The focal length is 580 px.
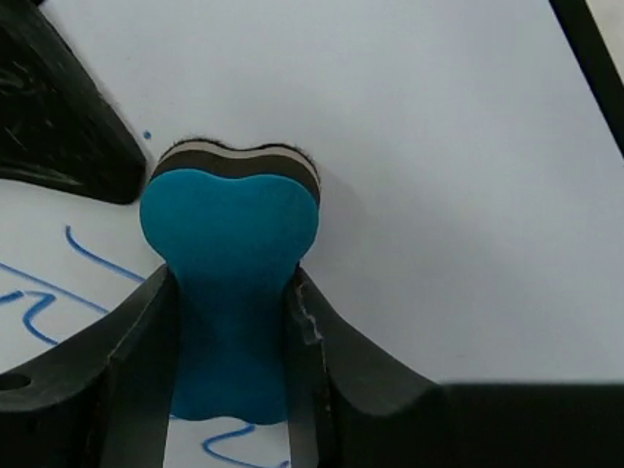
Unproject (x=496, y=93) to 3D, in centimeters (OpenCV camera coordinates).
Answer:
(3.9, -3.0, 12.4)

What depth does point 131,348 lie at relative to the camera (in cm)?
9.0

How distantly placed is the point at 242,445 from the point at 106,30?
13.3 cm

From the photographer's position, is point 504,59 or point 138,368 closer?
point 138,368

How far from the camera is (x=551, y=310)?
0.519ft

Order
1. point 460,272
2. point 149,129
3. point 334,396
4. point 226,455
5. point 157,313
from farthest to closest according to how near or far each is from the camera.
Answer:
point 226,455
point 460,272
point 149,129
point 157,313
point 334,396

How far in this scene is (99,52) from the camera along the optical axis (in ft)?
0.40

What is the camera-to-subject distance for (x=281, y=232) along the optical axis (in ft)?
0.40

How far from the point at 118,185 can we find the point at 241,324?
4.4 cm

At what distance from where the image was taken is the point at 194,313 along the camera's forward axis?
5.05 inches

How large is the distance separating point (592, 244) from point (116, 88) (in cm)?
12.0

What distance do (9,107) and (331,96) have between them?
0.07 meters

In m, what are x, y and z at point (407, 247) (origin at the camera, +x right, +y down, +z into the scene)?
(0.023, 0.003, 0.146)

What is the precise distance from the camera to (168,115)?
12.7cm

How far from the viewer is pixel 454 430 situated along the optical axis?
0.112 ft

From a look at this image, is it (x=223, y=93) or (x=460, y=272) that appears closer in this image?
(x=223, y=93)

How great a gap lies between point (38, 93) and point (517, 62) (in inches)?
3.99

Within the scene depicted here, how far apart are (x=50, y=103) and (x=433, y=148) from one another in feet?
0.28

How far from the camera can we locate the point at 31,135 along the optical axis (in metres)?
0.12

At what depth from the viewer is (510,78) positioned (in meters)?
0.12

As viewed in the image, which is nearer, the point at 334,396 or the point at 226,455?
the point at 334,396

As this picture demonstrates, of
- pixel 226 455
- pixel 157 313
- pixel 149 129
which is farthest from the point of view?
pixel 226 455

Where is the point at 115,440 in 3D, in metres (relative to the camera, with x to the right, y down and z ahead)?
(-0.025, 0.026, 0.071)
